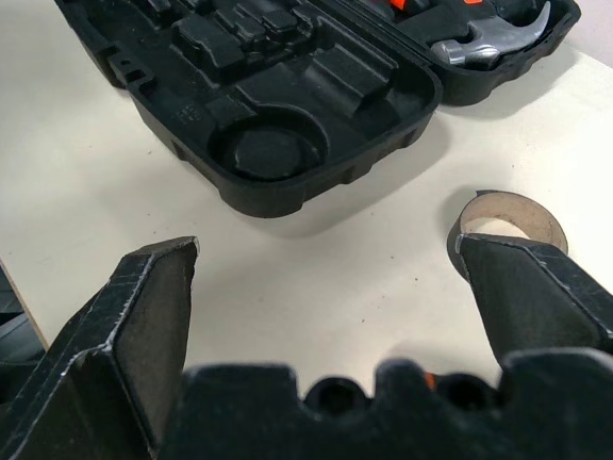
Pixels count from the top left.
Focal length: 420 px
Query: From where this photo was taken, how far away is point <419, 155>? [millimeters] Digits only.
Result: 238
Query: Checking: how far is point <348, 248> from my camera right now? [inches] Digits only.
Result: 7.9
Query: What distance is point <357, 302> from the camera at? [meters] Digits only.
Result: 0.185
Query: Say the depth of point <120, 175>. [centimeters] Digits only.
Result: 21.3
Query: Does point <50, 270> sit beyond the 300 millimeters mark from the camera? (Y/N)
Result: N
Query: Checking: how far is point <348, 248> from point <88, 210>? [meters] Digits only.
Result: 0.126
